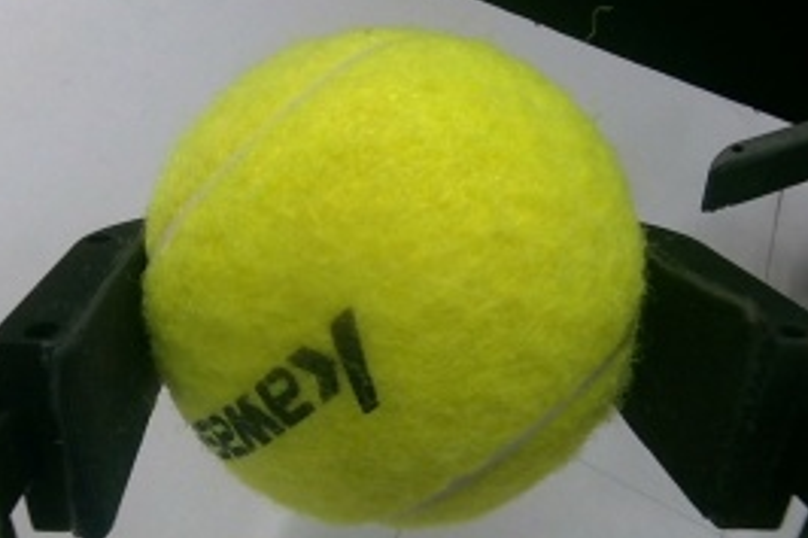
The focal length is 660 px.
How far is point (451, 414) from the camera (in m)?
0.08
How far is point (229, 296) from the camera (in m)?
0.08
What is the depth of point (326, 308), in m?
0.08
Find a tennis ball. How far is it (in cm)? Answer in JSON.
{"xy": [393, 229], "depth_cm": 7.4}
